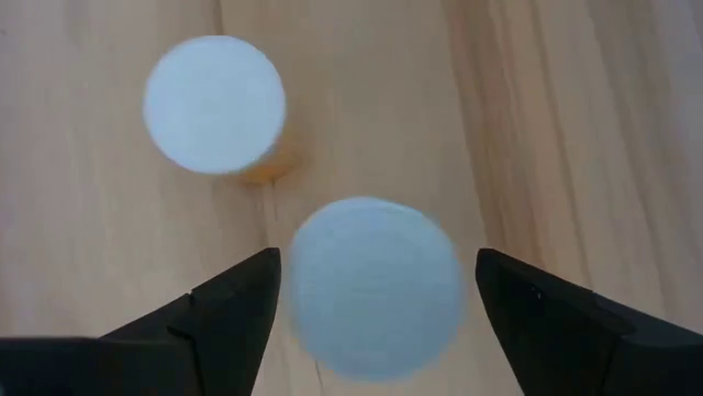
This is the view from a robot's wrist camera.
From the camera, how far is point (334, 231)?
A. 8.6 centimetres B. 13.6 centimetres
A. 8.6 centimetres
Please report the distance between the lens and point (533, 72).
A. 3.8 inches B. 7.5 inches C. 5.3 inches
B. 7.5 inches
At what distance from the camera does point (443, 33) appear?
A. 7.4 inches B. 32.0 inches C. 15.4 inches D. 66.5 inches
A. 7.4 inches
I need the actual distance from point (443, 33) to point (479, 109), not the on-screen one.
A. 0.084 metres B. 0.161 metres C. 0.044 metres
C. 0.044 metres
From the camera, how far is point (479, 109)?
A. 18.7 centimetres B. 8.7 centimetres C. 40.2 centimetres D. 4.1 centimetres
A. 18.7 centimetres
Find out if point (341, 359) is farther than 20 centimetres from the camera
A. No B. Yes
A. No
